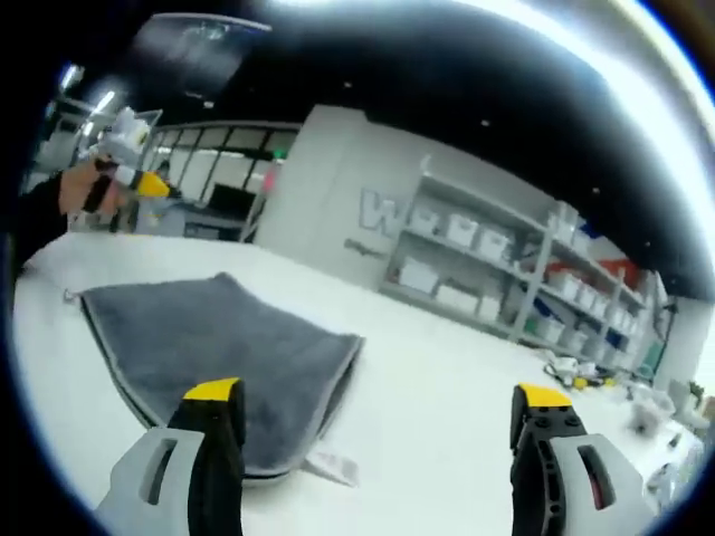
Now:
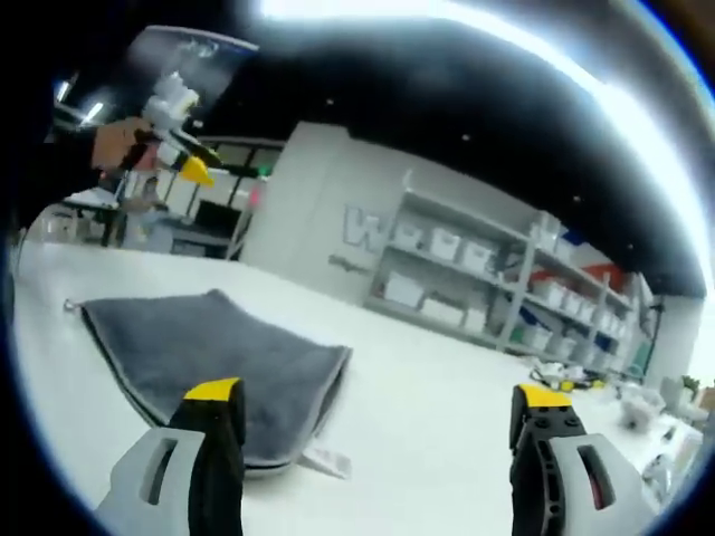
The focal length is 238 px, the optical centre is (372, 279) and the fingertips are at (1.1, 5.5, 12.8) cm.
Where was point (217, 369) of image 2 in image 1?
[219, 359]
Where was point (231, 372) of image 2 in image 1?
[236, 363]
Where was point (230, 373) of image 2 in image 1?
[234, 365]
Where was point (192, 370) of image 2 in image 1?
[191, 362]
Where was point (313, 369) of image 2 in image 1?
[323, 358]
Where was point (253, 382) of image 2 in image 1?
[257, 375]
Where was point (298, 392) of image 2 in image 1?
[306, 385]
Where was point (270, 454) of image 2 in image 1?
[268, 462]
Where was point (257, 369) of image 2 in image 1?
[263, 360]
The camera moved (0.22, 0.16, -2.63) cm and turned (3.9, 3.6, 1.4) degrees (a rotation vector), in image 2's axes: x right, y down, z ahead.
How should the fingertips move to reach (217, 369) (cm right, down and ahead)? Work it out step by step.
In image 1: (219, 359)
Lens distortion: too large to triangulate
Depth by eye ~ 22.5 cm
Right of the camera ~ -18.6 cm
Down from the camera ~ 10.8 cm
Offset = (right, down, depth) - fingertips = (-18.6, 10.8, 22.5) - (1.1, 5.5, 12.8) = (-19.7, 5.3, 9.7) cm
If I closed now, would that point be between the fingertips? no
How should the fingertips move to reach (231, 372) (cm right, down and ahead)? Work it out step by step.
In image 1: (236, 363)
Lens distortion: too large to triangulate
Depth by eye ~ 23.3 cm
Right of the camera ~ -16.9 cm
Down from the camera ~ 11.2 cm
Offset = (right, down, depth) - fingertips = (-16.9, 11.2, 23.3) - (1.1, 5.5, 12.8) = (-18.0, 5.7, 10.5) cm
If I closed now, would that point be between the fingertips? no
